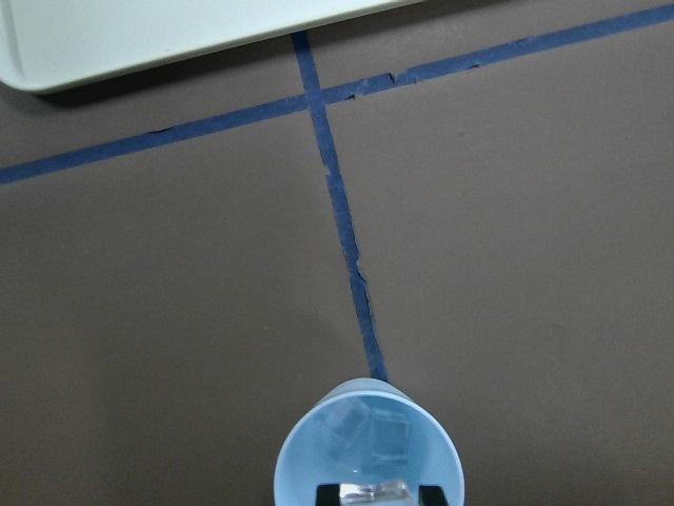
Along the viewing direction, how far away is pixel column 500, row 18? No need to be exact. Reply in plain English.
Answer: The camera sees pixel column 500, row 18 at a depth of 0.29 metres.
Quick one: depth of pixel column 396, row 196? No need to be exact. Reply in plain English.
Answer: From the look of it, pixel column 396, row 196 is 0.29 metres from the camera.
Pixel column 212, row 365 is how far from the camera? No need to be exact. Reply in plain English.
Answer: In this image, the depth of pixel column 212, row 365 is roughly 0.29 metres.
